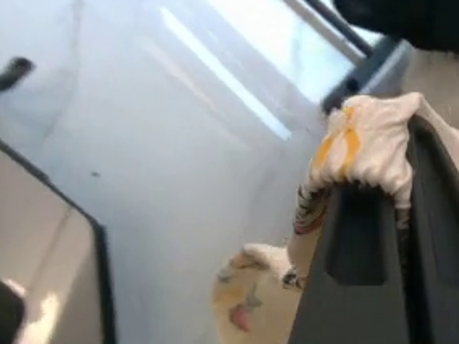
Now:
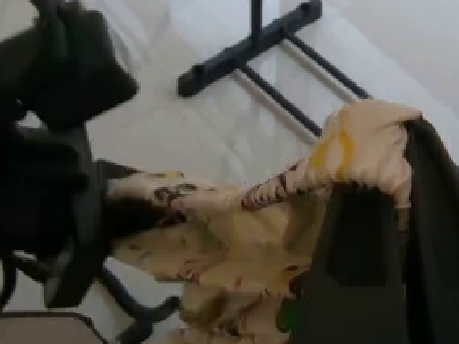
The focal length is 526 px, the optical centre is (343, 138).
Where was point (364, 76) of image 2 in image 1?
out of view
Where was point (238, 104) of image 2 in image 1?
out of view
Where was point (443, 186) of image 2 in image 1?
on the gripper
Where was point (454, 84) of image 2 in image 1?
out of view
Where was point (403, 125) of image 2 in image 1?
on the gripper
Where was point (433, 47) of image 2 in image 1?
out of view
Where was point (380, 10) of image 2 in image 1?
out of view
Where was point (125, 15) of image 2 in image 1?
out of view
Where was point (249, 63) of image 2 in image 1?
out of view
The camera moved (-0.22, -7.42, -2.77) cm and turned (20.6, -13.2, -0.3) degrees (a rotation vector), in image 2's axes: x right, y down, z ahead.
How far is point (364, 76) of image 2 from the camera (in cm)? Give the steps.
Same point in image 1: out of view, so can't triangulate
Depth ≈ 103.7 cm
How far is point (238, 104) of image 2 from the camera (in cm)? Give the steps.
Same point in image 1: out of view, so can't triangulate
Depth ≈ 95.3 cm
